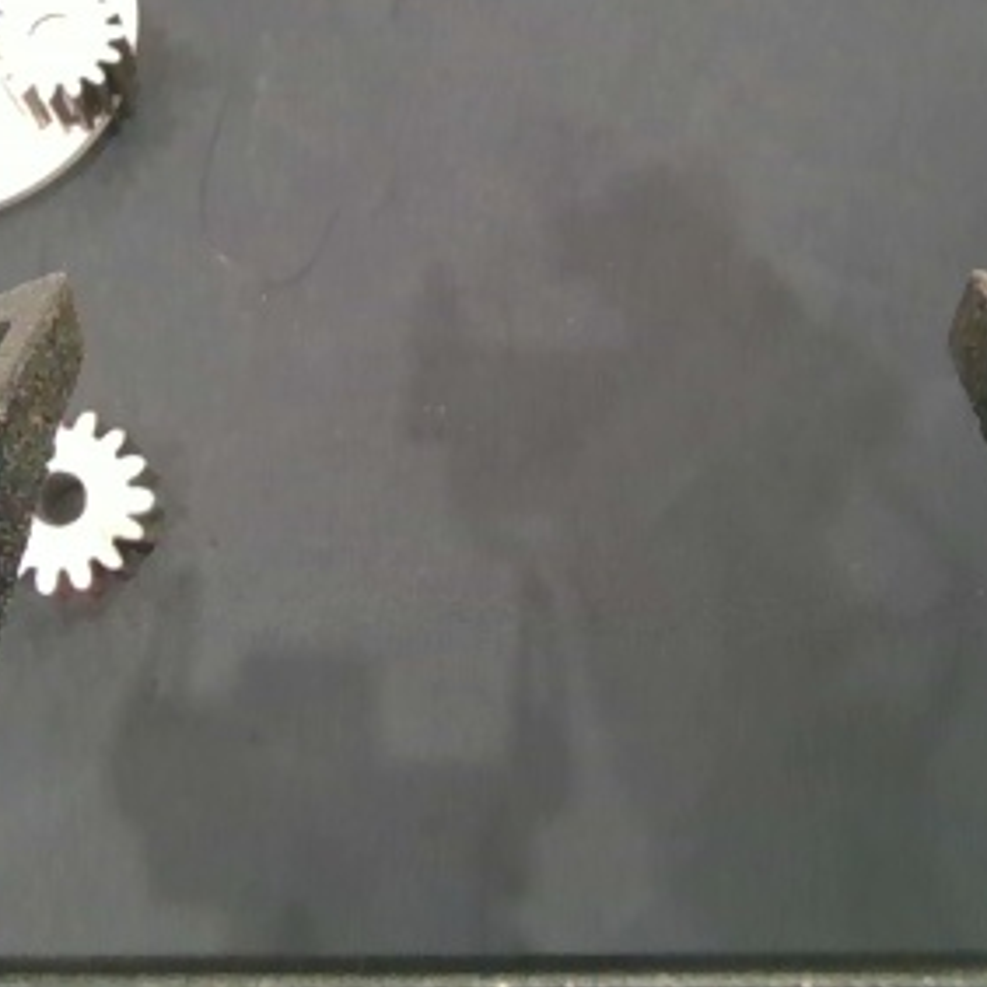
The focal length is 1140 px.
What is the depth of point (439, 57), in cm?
38.5
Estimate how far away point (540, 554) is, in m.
0.350
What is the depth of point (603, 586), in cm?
34.9
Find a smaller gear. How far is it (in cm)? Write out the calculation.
Position in the image: (64, 57)
Opposite edges: (1, 77), (136, 58)
Apparent span = √((136 − 1)² + (77 − 58)²) = 136 px
True span ≈ 4.0 cm
Distance from the camera = focal length × true span / apparent span = 1140 × 4.0 / 136 = 33.5 cm
